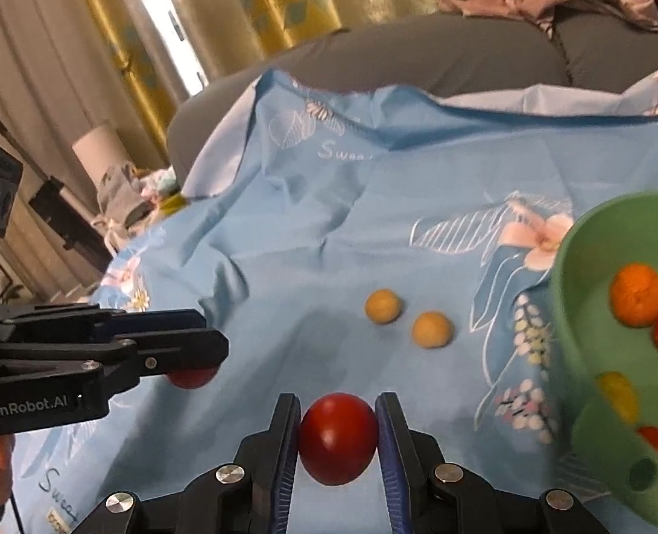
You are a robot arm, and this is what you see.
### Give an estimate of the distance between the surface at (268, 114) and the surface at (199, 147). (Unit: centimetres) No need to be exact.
It comes to 18 cm.

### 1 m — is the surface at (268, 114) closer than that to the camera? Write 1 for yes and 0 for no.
1

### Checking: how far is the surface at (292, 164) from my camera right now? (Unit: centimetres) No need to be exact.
Estimated at 57 cm.

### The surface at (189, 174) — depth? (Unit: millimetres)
Around 685 mm.

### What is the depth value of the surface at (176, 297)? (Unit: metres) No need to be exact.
Roughly 0.38 m from the viewpoint.

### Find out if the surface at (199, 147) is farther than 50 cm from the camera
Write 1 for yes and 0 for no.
1

